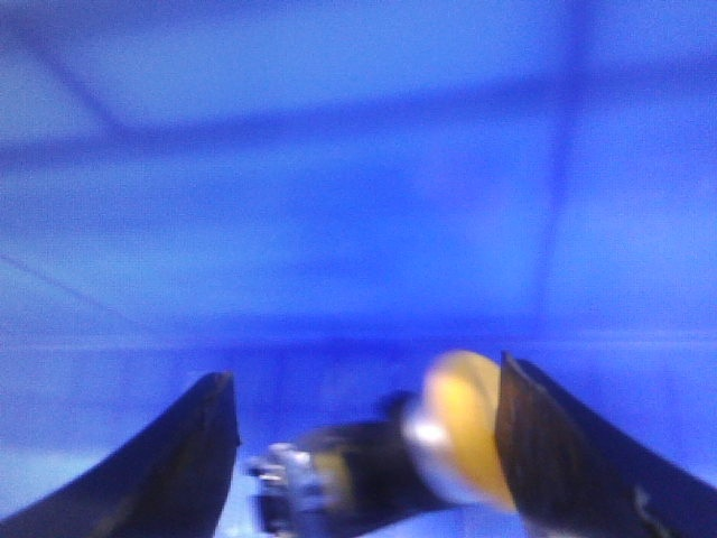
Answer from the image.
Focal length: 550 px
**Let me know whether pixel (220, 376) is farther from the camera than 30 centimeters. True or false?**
False

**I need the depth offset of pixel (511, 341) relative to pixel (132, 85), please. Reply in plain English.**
Taking pixel (132, 85) as the reference, pixel (511, 341) is farther away by 10.2 centimeters.

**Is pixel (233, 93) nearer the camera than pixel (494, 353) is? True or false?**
True

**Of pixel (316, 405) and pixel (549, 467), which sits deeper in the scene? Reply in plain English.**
Of pixel (316, 405) and pixel (549, 467), the one sitting further away is pixel (316, 405).

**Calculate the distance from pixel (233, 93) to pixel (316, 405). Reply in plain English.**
The distance separating pixel (233, 93) and pixel (316, 405) is roughly 13.8 centimeters.

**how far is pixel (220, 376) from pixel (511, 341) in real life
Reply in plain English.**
A string stretched from pixel (511, 341) to pixel (220, 376) would measure 10.3 centimeters.

